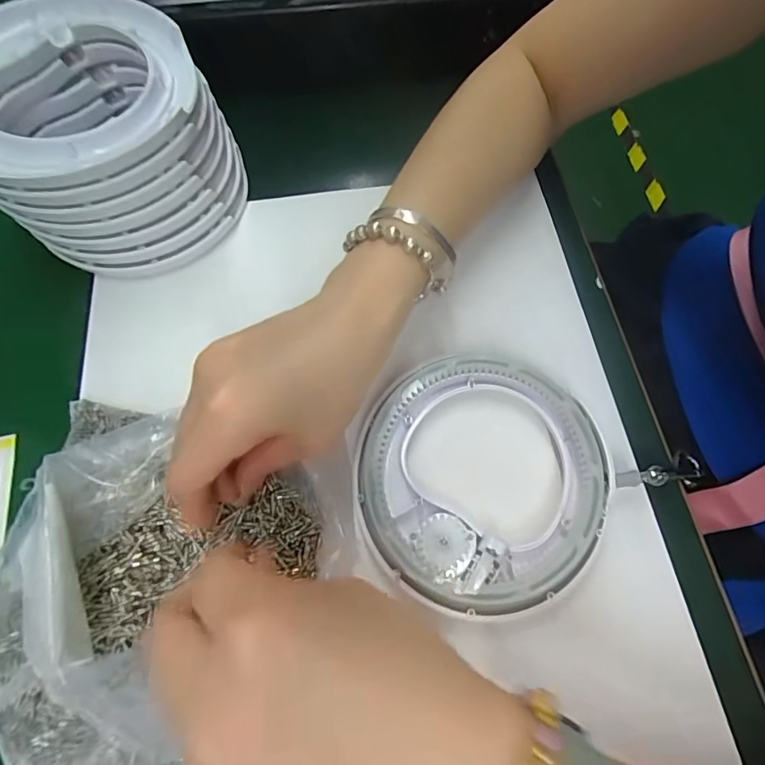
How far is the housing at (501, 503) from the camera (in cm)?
26.0
